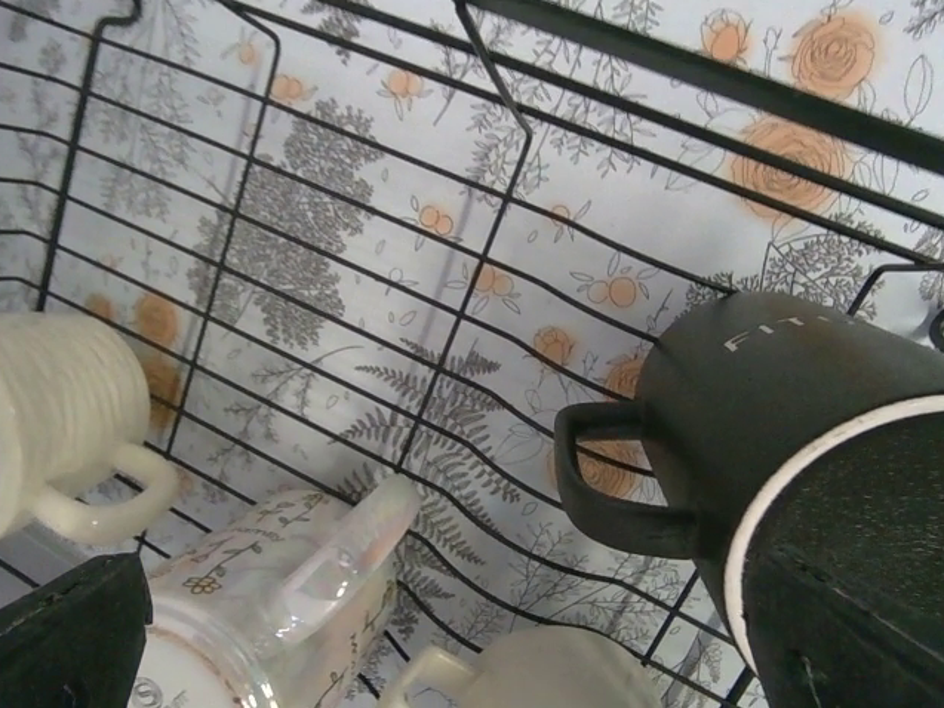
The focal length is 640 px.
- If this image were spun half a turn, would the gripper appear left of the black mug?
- No
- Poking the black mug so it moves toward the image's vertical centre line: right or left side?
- Right
